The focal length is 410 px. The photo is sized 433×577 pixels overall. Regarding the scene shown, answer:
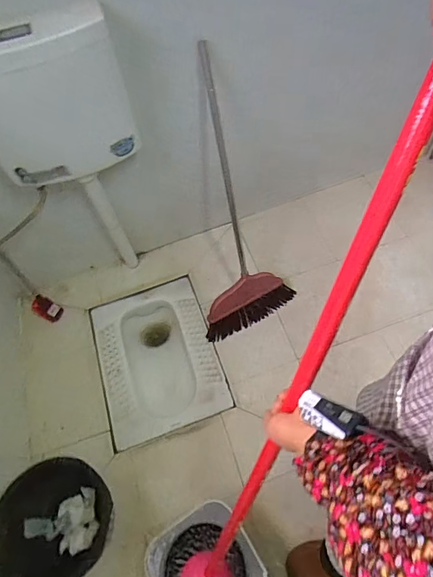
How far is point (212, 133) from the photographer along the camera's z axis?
1.243 meters

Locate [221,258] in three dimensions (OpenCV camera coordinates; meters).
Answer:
(0.019, -0.123, 1.597)

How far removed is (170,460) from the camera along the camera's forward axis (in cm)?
132.1

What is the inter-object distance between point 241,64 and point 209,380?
995mm

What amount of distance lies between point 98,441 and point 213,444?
35.9 cm

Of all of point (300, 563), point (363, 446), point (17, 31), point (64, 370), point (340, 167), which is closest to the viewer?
point (363, 446)

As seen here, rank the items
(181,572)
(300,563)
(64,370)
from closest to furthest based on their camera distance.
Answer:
(181,572), (300,563), (64,370)

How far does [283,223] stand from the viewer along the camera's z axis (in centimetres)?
180.1

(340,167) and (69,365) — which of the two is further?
(340,167)

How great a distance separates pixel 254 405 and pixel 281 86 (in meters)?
1.032

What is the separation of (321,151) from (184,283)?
2.476 feet

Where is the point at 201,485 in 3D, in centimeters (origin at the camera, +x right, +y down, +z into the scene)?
(-4.6, 59.6, 130.5)

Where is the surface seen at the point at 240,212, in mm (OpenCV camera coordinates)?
(101, -315, 1659)

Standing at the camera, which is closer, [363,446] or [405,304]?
[363,446]

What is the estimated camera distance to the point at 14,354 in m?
1.434

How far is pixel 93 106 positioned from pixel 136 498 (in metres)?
1.110

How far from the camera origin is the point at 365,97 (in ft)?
4.380

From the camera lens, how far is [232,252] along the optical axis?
159.2cm

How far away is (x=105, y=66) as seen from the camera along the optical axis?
2.970ft

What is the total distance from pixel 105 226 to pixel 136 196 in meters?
0.163

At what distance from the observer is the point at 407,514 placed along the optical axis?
34.3 centimetres

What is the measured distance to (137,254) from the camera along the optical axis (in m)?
1.579

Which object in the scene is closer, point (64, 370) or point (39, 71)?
point (39, 71)
